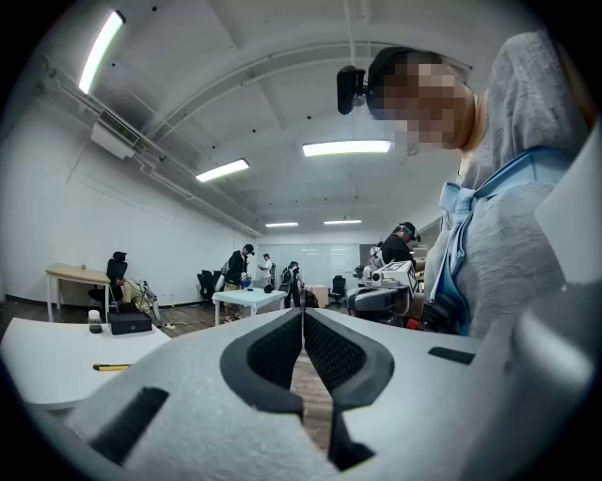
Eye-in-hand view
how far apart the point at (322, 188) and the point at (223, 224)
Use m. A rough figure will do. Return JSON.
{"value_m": 3.31}
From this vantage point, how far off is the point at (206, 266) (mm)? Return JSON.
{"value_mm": 3580}
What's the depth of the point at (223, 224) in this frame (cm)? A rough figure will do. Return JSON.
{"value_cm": 430}
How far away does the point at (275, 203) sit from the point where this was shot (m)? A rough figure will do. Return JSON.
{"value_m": 4.94}
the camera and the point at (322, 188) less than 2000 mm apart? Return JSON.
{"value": false}
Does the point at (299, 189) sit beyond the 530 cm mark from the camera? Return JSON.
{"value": false}
